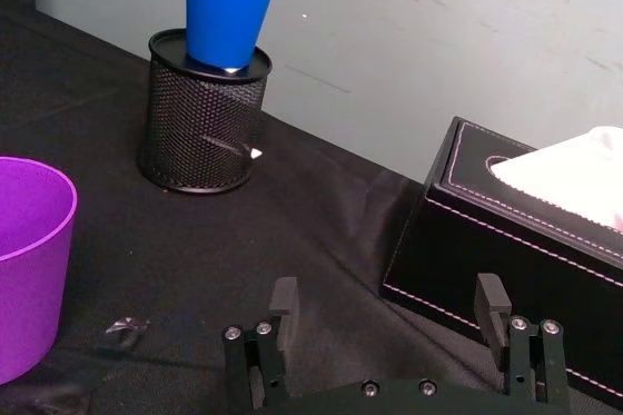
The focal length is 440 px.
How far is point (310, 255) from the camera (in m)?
0.307
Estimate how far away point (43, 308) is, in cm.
17.2
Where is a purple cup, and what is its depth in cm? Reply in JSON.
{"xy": [38, 197], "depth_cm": 19.0}
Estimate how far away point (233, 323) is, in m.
0.242
